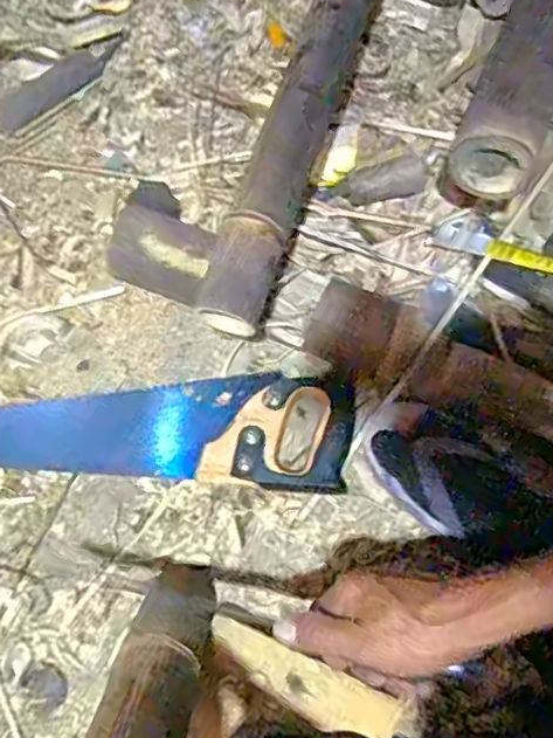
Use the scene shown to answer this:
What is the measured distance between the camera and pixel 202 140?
72.8 cm

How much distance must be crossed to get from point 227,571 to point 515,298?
392 mm

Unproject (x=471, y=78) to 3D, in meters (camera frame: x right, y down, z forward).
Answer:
(0.222, -0.331, 0.749)

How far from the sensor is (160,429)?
24.47 inches

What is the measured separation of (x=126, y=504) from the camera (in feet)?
2.001

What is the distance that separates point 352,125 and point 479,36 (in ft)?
0.609

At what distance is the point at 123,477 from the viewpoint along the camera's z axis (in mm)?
613

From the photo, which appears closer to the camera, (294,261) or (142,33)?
(294,261)

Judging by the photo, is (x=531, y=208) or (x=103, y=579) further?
(x=531, y=208)

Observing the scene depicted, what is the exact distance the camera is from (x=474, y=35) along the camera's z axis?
2.498ft

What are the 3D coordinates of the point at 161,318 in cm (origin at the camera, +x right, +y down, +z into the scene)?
(-11.7, -5.2, 66.5)

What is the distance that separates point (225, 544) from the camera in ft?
1.970

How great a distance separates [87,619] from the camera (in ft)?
1.885

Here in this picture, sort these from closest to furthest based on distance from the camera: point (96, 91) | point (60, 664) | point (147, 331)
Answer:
point (60, 664), point (147, 331), point (96, 91)

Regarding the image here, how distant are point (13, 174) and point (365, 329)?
1.383 ft

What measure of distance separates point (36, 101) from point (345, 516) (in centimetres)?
57.5

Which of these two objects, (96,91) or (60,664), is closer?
(60,664)

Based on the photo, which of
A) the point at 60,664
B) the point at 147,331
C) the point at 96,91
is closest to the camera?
the point at 60,664

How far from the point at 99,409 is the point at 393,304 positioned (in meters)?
0.309

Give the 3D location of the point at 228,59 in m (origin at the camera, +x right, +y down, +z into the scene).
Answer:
(-0.057, -0.367, 0.767)

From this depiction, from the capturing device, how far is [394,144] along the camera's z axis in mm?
731

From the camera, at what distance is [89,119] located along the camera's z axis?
739 millimetres

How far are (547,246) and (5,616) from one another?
0.633 metres
